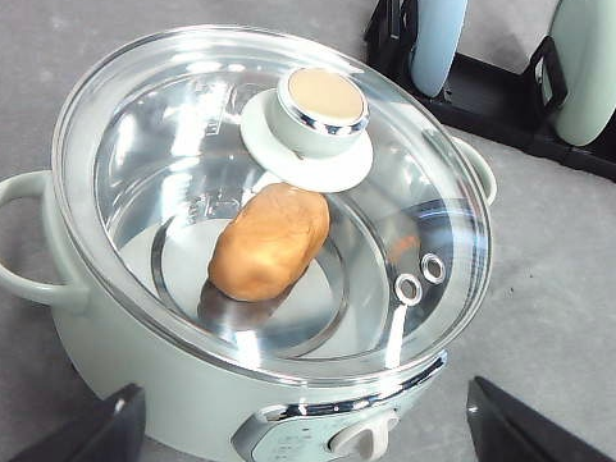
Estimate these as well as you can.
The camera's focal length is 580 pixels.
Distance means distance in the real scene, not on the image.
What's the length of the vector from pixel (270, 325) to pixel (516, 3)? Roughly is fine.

71 cm.

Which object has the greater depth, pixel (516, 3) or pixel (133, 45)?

Pixel (516, 3).

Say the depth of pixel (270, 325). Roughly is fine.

39 cm.

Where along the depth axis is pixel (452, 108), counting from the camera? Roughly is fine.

62 cm.

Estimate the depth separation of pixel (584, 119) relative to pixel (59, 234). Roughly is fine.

33 cm.

